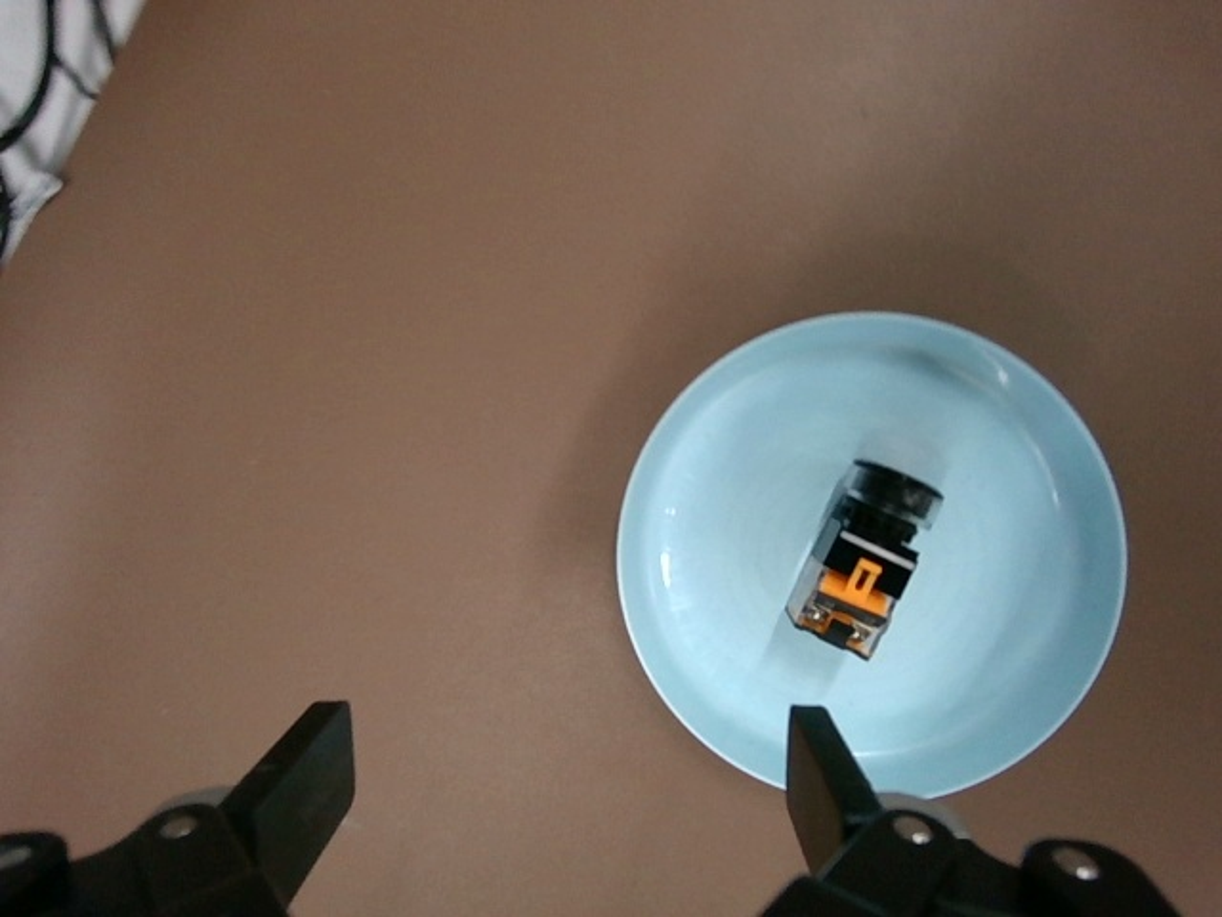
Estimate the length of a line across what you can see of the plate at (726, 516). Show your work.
Physical size ≈ 18.5 cm
Edges: (617, 536), (1126, 569)
Size in the image = √((1126 − 617)² + (569 − 536)²) = 510 px
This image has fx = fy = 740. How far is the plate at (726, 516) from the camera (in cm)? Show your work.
Distance from the camera = focal length × physical size / size in the image = 740 × 18.5 / 510 = 26.8 cm
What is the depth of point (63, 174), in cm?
33.2
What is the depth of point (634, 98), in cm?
29.8
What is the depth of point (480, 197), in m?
0.31
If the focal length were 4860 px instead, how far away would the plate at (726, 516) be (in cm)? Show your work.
Distance from the camera = focal length × physical size / size in the image = 4860 × 18.5 / 510 = 176.3 cm
